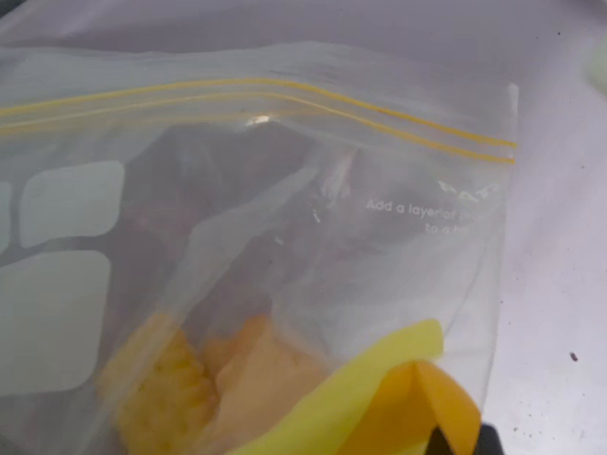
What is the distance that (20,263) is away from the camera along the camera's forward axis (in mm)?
181

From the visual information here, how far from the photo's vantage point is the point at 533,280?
0.646 ft

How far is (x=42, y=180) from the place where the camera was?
0.606 ft

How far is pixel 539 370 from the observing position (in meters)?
0.19

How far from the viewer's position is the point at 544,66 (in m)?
0.21

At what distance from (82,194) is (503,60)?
0.17 meters

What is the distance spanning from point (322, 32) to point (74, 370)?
13.6 centimetres

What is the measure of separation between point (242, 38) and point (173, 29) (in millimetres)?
23

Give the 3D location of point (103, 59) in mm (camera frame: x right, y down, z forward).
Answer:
(-64, -55, 192)

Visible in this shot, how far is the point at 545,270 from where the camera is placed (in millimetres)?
198

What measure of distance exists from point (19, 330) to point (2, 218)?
1.26 inches

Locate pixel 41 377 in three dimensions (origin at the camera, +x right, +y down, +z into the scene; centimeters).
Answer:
(-7.0, 3.9, 17.7)

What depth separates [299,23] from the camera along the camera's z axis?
202 mm

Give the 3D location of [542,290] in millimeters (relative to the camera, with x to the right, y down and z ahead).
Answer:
(103, 27, 196)

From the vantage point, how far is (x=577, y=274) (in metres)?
0.20

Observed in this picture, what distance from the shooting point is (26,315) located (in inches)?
7.04
